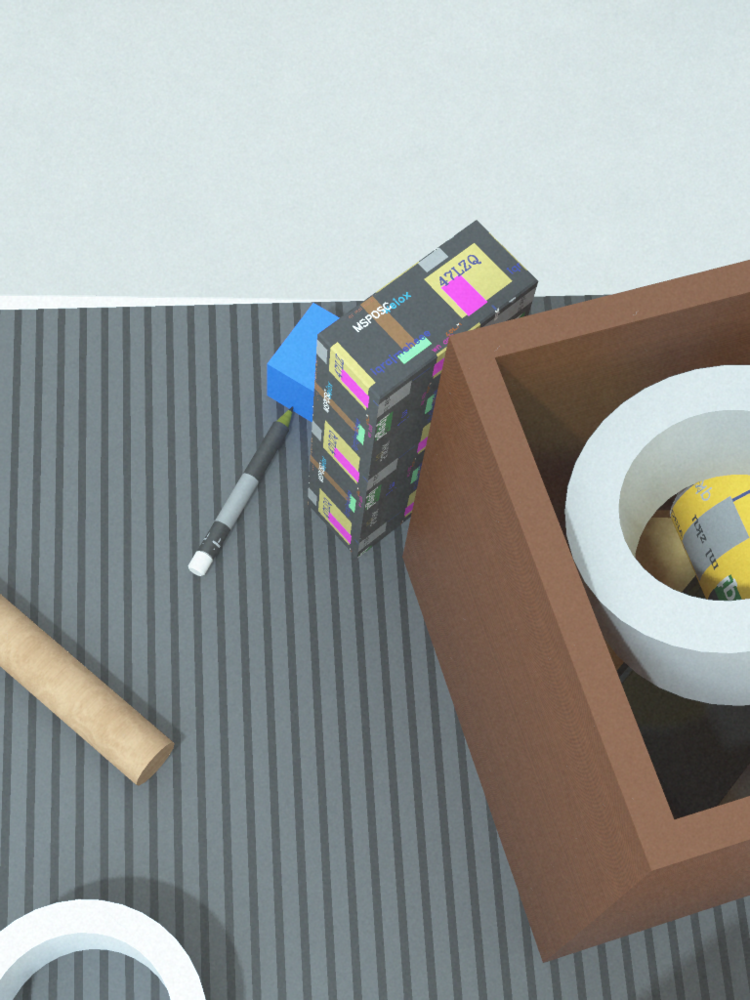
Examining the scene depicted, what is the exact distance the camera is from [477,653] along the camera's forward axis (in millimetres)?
679

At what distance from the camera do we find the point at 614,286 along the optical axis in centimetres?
179.0

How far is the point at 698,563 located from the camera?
0.646m

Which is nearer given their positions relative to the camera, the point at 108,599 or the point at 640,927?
the point at 640,927

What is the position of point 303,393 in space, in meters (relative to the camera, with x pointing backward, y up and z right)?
(-0.789, 0.052, -0.035)

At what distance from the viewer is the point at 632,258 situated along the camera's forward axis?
71.09 inches

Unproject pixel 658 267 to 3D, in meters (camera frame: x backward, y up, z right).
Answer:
(-1.803, 0.259, 0.315)

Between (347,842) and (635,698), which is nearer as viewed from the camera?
(635,698)

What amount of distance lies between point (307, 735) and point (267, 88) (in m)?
1.264

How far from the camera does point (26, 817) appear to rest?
2.381 feet

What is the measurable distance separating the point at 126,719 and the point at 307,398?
0.181m

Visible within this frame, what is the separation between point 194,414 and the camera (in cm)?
81.0

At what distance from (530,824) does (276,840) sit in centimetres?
12.7

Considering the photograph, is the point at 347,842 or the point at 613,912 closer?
the point at 613,912

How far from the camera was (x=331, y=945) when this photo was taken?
2.335 ft

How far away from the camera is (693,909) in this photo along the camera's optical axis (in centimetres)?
70.6

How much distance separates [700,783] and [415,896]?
0.139m
